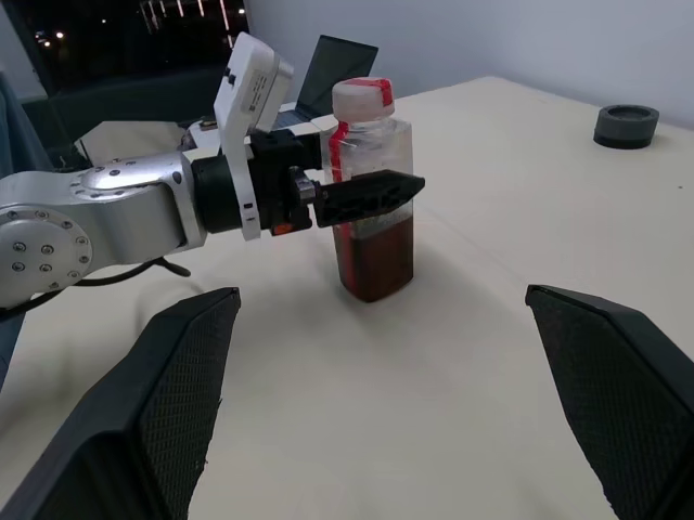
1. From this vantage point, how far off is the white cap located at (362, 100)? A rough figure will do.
About 25 centimeters.
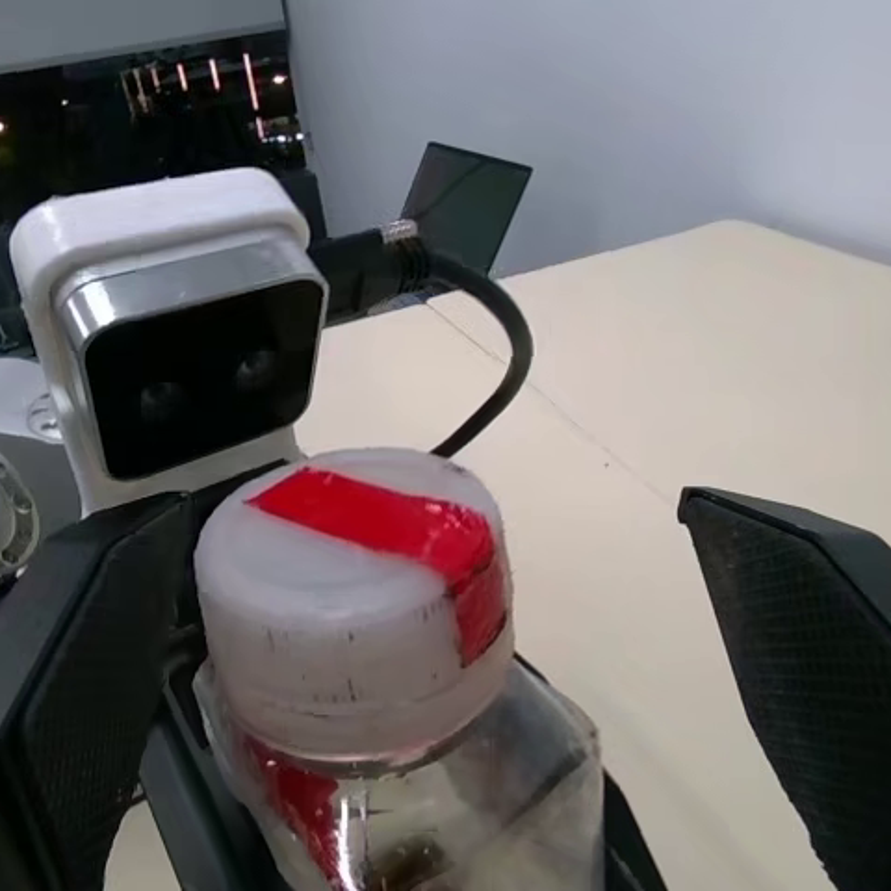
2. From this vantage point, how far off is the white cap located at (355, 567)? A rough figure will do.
About 7 centimeters.
